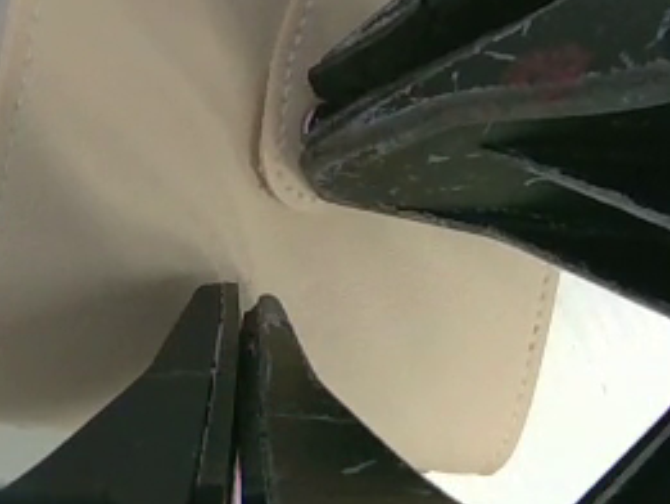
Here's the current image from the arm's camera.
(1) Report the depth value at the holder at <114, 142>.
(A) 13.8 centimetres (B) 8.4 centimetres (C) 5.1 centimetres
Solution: (A) 13.8 centimetres
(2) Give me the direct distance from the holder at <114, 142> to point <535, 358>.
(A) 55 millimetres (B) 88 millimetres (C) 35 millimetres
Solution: (B) 88 millimetres
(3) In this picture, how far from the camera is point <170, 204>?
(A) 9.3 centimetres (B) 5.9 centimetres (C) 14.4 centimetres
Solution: (C) 14.4 centimetres
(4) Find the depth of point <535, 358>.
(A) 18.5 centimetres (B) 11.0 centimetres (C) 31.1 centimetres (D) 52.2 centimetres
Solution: (A) 18.5 centimetres
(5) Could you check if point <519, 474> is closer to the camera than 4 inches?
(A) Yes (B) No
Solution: (B) No
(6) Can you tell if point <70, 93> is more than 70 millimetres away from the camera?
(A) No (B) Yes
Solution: (B) Yes
